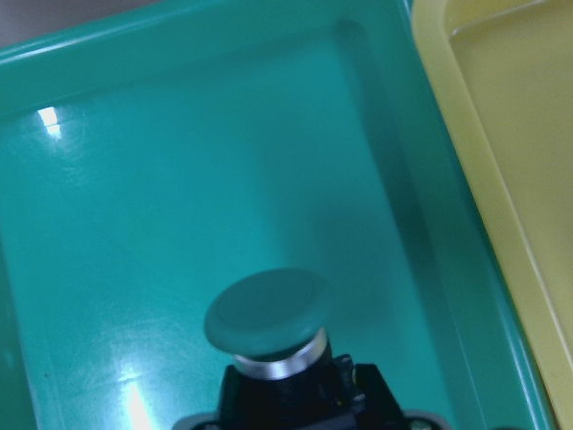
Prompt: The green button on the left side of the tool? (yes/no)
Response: yes

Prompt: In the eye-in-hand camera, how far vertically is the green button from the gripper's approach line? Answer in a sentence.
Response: Viewed through the wrist-mounted camera, the green button is displaced vertically from the gripper's boresight by 3.6 cm up.

